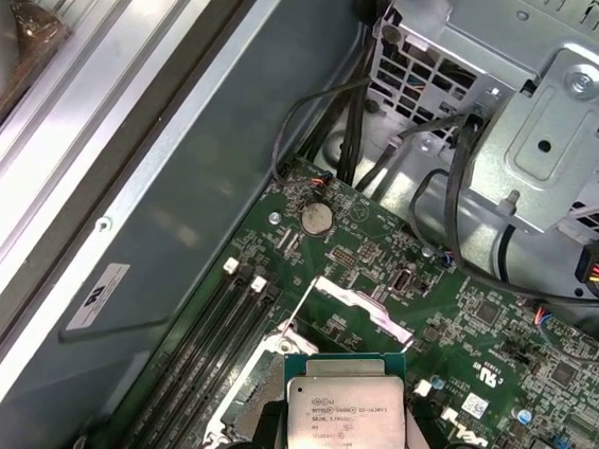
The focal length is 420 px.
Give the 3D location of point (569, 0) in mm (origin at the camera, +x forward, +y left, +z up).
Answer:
(200, -130, 108)

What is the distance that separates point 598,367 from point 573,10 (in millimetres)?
206

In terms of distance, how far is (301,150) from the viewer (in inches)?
11.59

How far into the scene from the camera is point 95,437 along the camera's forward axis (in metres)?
0.26

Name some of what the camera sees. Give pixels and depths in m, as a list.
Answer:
- metal drive cage (568, 138): 0.190 m
- cpu cover (348, 300): 0.264 m

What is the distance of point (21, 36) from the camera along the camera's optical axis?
12.82 inches

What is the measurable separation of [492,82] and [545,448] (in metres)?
0.21

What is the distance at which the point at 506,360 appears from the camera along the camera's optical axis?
25.3 cm

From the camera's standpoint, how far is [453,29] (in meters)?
0.20

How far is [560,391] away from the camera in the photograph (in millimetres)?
249

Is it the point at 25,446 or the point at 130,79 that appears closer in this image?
the point at 25,446

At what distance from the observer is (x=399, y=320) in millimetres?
261

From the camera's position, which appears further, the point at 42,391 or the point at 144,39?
the point at 144,39

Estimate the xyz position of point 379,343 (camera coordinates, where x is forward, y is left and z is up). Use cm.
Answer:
(26.0, -5.0, -7.5)

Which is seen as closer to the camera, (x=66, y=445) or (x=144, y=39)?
(x=66, y=445)

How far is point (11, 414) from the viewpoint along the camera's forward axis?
0.16 metres

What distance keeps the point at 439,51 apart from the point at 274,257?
15.2 centimetres

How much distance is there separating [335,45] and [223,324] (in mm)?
182
